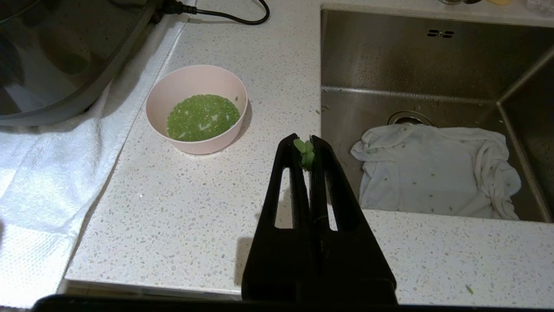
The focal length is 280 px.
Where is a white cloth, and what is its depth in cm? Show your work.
Pixel: (439, 171)
Endpoints: (363, 164), (518, 175)
Size in pixels = √((518 − 363)² + (175 − 164)²) = 155 px
Real size ≈ 29.8 cm
Distance from the camera = focal length × real size ÷ size in pixels = 280 × 29.8 ÷ 155 = 53.8 cm
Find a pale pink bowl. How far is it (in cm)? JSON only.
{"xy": [199, 79], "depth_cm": 36.3}
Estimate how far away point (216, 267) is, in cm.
27.8
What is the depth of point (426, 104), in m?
0.630
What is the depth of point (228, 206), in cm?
30.8
